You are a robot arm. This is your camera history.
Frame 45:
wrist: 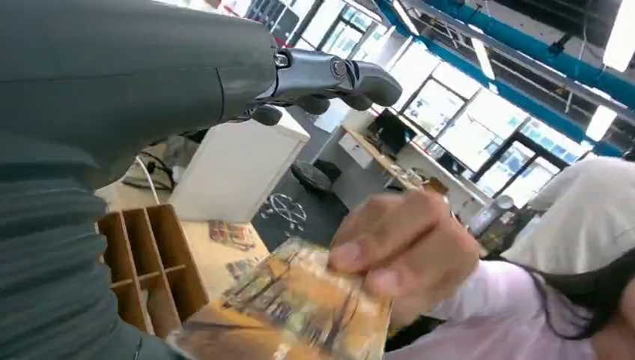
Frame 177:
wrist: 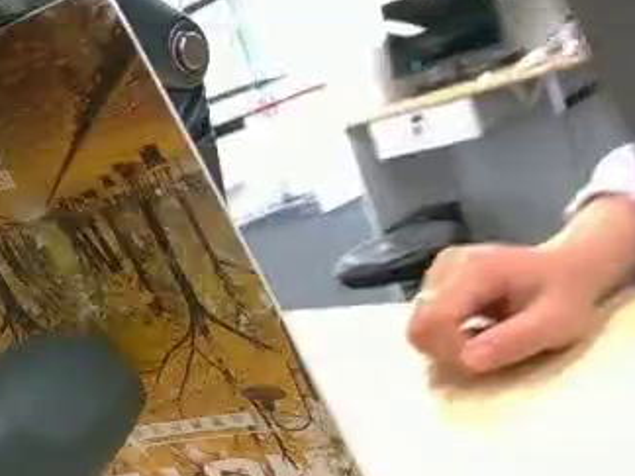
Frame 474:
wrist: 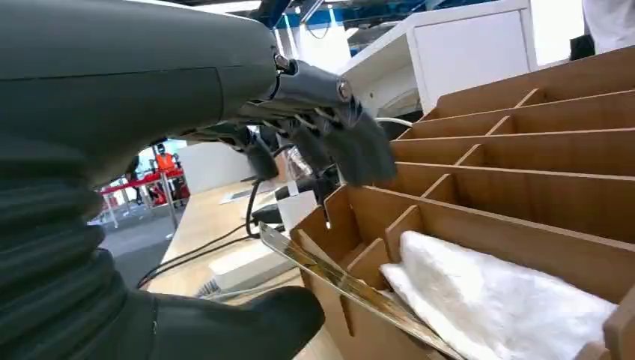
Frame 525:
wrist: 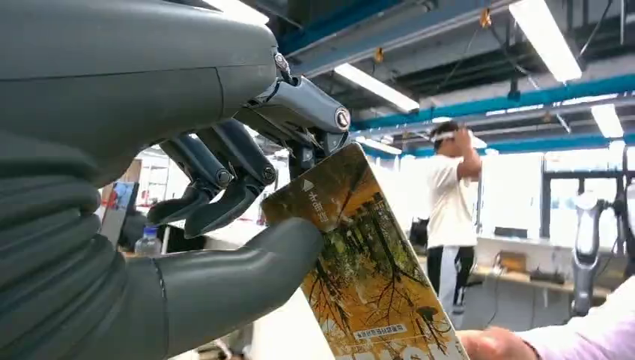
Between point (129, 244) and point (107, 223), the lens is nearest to point (129, 244).
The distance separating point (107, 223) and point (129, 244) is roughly 38.0 cm.
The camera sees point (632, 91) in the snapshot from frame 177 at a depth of 20.6 cm.
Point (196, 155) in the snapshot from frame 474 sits 147.4 cm from the camera.
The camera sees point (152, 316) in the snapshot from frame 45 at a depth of 32.4 cm.
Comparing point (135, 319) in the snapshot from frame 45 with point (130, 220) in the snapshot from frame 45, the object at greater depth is point (130, 220) in the snapshot from frame 45.
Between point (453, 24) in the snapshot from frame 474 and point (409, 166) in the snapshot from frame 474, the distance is 30.4 cm.
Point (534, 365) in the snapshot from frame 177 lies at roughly 45.5 cm from the camera.
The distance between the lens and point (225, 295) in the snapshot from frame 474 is 31.0 cm.
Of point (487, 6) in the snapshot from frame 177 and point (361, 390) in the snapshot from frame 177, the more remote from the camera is point (487, 6) in the snapshot from frame 177.
